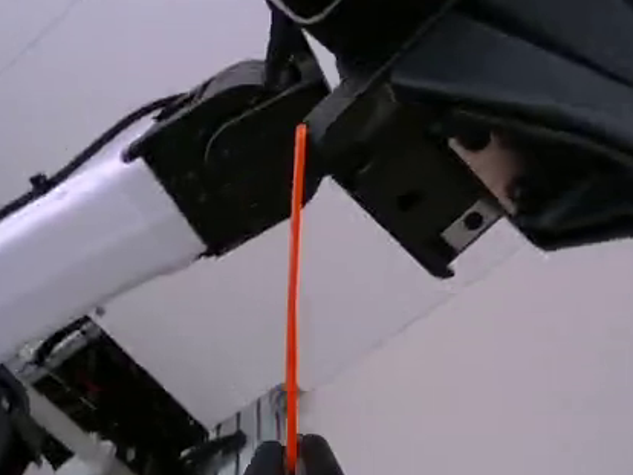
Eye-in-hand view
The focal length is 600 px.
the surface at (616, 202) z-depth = 12.1 cm
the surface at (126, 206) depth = 23.6 cm
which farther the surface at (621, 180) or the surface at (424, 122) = the surface at (424, 122)
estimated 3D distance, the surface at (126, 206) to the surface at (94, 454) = 105.0 cm
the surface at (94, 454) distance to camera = 112.5 cm
